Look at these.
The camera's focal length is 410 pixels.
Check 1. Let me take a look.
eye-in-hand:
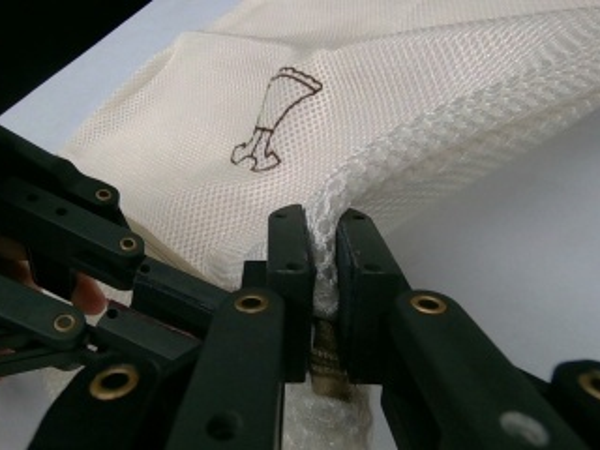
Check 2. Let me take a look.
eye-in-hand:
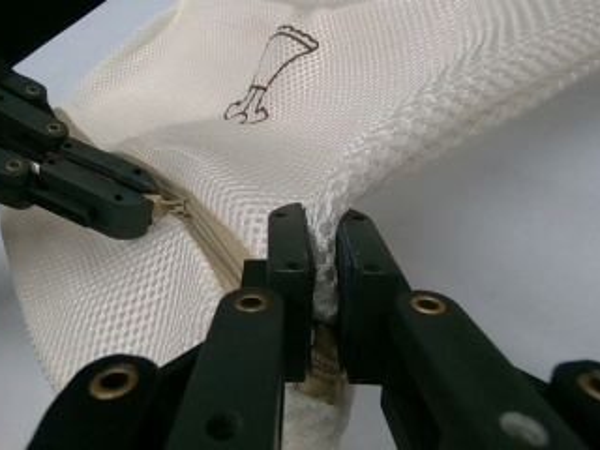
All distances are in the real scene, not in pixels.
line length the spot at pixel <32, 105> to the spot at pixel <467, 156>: 202 millimeters
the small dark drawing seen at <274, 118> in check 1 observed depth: 277 millimeters
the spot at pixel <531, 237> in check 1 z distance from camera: 184 millimeters
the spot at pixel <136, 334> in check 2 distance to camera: 152 millimeters
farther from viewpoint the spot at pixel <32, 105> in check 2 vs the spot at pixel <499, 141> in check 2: the spot at pixel <499, 141> in check 2
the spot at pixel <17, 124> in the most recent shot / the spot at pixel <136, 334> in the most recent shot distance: 96 millimeters
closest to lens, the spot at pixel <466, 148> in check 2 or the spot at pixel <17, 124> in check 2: the spot at pixel <17, 124> in check 2
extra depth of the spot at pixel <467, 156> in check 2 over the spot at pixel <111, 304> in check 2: 50 millimeters
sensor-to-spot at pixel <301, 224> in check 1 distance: 100 millimeters
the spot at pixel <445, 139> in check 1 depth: 132 millimeters
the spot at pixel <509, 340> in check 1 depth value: 161 millimeters
